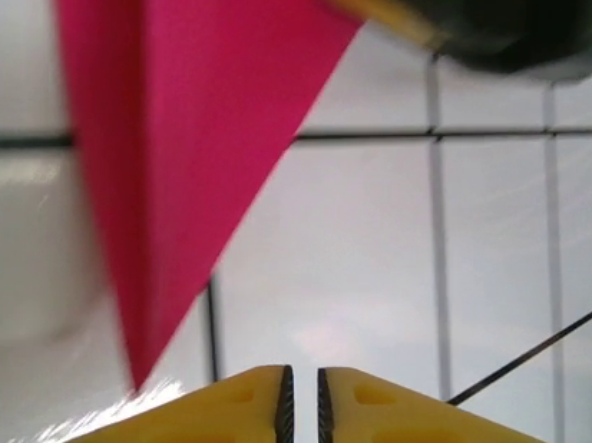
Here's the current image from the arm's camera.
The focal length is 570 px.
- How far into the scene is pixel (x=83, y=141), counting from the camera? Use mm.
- About 113 mm.
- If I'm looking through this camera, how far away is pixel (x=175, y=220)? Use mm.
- About 123 mm.
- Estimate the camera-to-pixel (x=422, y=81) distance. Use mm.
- About 195 mm.
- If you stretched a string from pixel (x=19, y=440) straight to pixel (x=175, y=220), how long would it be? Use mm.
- About 51 mm.
